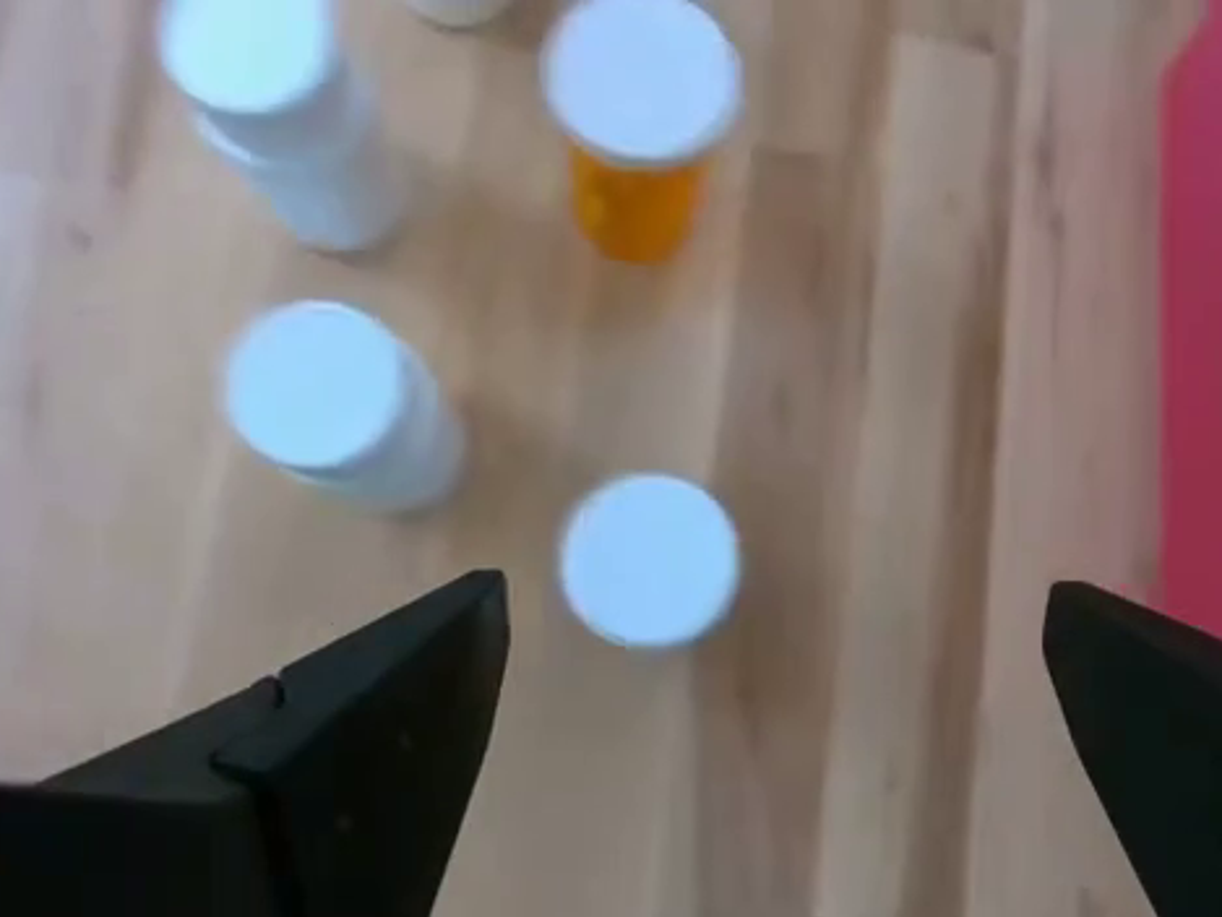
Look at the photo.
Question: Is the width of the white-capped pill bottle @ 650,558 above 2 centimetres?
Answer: Yep

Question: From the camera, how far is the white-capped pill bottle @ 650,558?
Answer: I'd say 17.5 centimetres.

